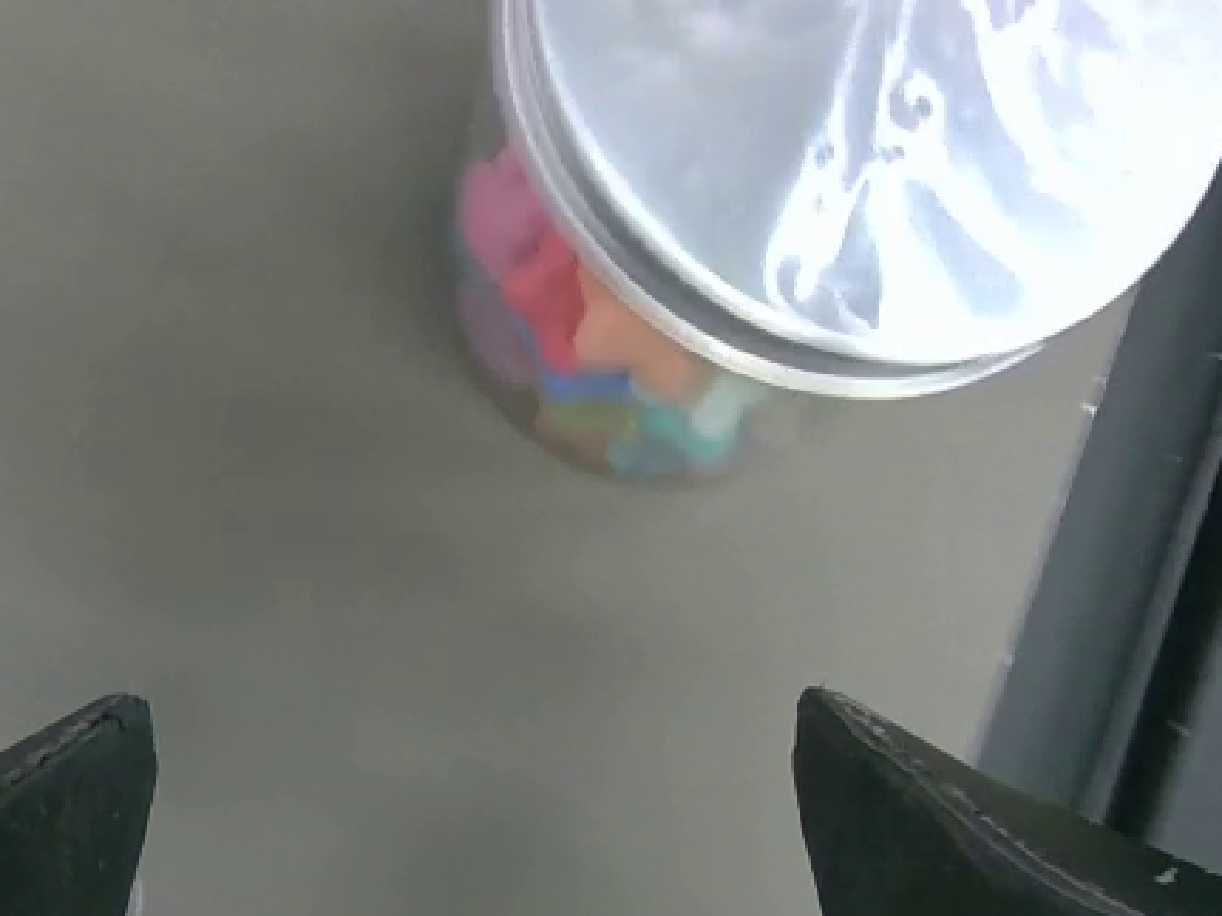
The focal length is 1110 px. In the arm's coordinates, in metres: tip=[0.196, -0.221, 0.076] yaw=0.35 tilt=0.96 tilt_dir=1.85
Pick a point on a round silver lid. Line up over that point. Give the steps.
Round silver lid: pixel (905, 126)
Spot straight below the gripper: (444, 710)
Gap right in the picture: about 0.044 m
Gap up in the picture: about 0.065 m
Picture right, in the arm's axes = (cos(yaw), sin(yaw)) = (cos(0.35), sin(0.35)) = (0.939, 0.343)
Picture up, in the arm's axes = (-sin(yaw), cos(yaw)) = (-0.343, 0.939)
Move = gap right * picture right + gap up * picture up = 0.044 * (0.939, 0.343) + 0.065 * (-0.343, 0.939) = (0.019, 0.076) m
New position = tip + move = (0.196, -0.221) + (0.019, 0.076) = (0.215, -0.145) m
Distance to move = sqrt(0.019^2 + 0.076^2) = 0.078 m
Lined up to begin with (within 0.02 m)? 0.078 >= 0.02, so no
